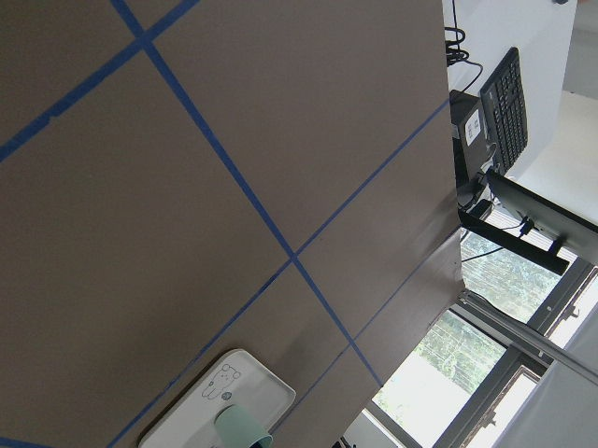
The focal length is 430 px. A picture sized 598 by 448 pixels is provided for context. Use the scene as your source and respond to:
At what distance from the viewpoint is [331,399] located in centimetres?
108.0

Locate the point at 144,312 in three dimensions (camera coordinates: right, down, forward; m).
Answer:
(-0.191, 0.107, 0.536)

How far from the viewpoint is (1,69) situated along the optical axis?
325 millimetres

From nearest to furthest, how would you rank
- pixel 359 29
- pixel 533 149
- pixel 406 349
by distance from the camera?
pixel 359 29
pixel 406 349
pixel 533 149

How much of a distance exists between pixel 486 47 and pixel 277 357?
771 mm

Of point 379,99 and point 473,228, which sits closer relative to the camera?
point 379,99

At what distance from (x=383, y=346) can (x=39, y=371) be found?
2.809 feet

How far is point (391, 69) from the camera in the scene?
2.053 ft

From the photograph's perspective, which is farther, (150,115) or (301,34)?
(301,34)

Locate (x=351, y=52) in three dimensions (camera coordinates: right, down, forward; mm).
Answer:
(68, -223, 557)

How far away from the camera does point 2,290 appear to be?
1.332ft

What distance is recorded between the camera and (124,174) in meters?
0.432

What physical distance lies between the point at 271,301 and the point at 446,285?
0.711 m

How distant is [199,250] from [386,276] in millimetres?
517

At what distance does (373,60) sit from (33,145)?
0.426 meters

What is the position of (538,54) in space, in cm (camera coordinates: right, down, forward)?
(61.4, -44.0, 110.7)

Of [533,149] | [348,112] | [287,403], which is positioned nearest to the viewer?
[348,112]

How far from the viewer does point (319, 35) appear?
508mm

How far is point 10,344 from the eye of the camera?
1.438ft

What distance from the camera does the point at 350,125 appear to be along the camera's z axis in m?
0.626

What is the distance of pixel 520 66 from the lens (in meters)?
1.071

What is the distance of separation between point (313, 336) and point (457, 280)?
61.7 centimetres

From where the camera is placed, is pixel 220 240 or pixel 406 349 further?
pixel 406 349
